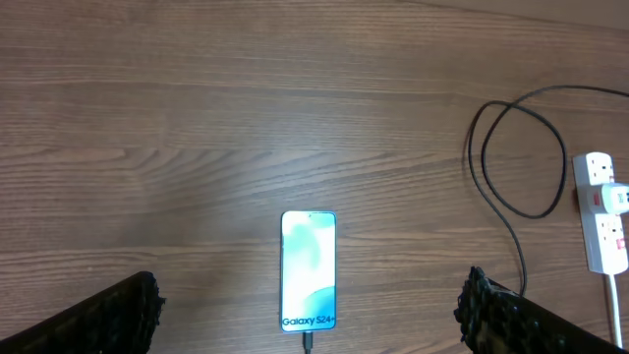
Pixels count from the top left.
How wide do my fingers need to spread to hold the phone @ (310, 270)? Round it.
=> Probably around 3 inches.
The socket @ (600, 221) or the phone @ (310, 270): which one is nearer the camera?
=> I'd say the phone.
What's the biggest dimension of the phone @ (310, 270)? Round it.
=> I'd say 6 inches.
